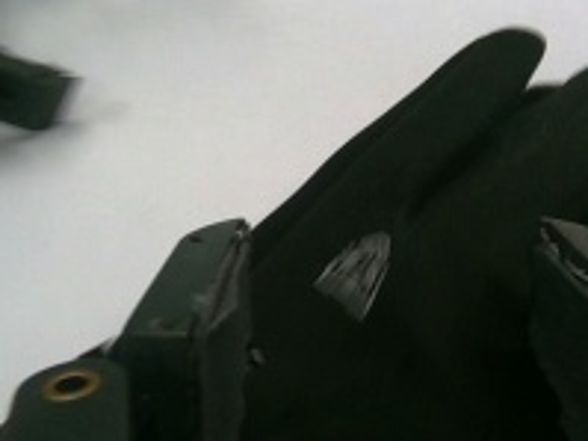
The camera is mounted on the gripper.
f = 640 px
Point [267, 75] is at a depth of 0.22m.
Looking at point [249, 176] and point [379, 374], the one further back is point [249, 176].
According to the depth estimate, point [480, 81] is 0.19m from the camera.
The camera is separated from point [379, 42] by 0.22m.
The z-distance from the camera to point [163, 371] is 0.07m.
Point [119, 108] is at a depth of 0.22m.
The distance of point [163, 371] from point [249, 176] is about 0.13m.
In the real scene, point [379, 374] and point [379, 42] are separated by 0.12m, point to point.
